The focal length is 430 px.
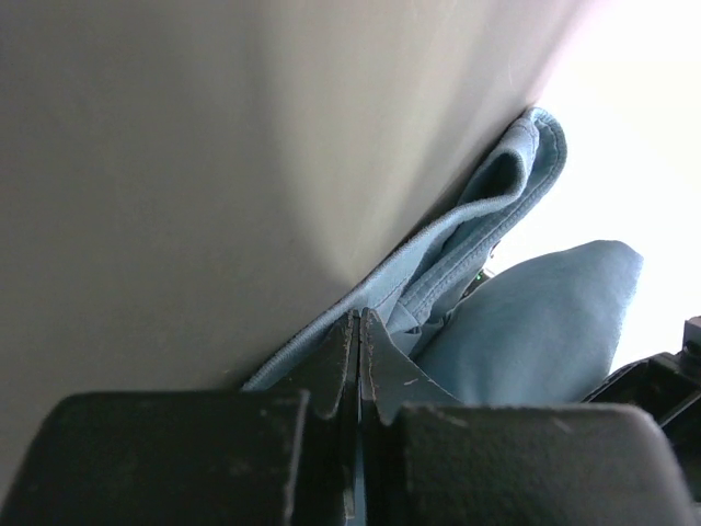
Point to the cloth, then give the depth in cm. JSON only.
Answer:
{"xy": [515, 318], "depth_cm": 18.4}

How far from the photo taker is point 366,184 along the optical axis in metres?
0.101

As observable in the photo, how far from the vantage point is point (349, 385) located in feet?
0.273

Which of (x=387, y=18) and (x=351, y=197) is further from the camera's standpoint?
(x=351, y=197)

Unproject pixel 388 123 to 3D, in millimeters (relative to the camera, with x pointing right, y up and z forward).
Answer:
(7, 30, 91)

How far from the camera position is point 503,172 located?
0.187 meters

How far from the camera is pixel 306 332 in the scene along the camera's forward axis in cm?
12.5

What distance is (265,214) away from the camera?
0.074 m

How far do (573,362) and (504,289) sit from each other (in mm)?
42

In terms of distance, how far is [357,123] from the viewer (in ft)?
0.264

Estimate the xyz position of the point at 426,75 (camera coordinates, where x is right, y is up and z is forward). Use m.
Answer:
(0.015, 0.041, 0.092)

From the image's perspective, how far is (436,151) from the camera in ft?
0.423

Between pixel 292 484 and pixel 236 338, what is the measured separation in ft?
0.218

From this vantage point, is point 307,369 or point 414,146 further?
point 414,146

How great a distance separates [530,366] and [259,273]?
0.133 m

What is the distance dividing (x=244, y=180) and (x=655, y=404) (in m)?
0.172

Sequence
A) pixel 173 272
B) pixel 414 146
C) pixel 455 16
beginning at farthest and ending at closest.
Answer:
pixel 414 146, pixel 455 16, pixel 173 272

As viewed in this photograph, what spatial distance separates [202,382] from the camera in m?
0.097
